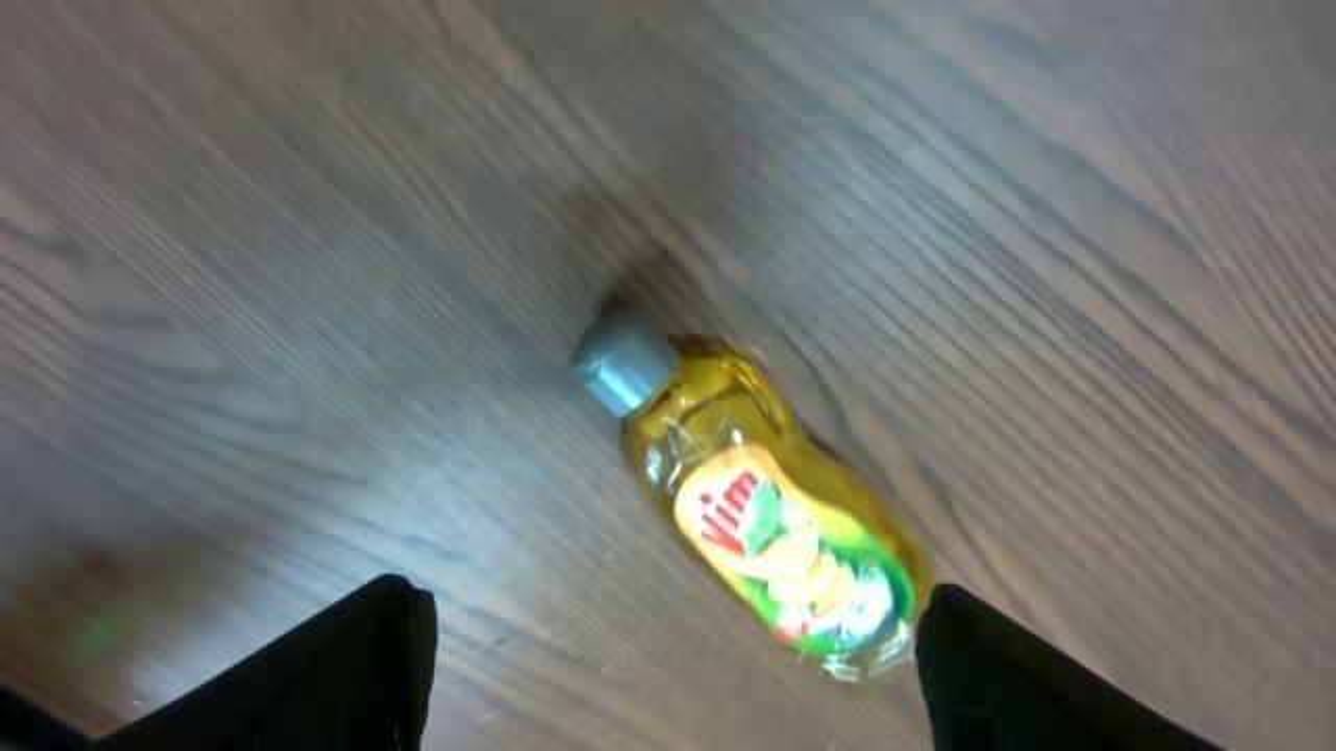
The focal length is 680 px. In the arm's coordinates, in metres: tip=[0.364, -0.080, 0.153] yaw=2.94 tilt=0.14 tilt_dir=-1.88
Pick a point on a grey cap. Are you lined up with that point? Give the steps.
Grey cap: pixel (623, 357)
Where the gripper would land: (662, 355)
Gap right in the picture ≈ -0.012 m
Gap up in the picture ≈ 0.000 m
Picture right, in the arm's axes = (cos(yaw), sin(yaw)) = (cos(2.94), sin(2.94)) = (-0.980, 0.200)
Picture up, in the arm's axes = (-sin(yaw), cos(yaw)) = (-0.200, -0.980)
Move = gap right * picture right + gap up * picture up = -0.012 * (-0.980, 0.200) + 0.000 * (-0.200, -0.980) = (0.012, -0.002) m
Target = tip + move = (0.364, -0.080) + (0.012, -0.002) = (0.376, -0.082) m
Distance to move = sqrt(0.012^2 + (-0.002)^2) = 0.012 m
Lined up (within 0.02 m)? 0.012 < 0.02, so yes
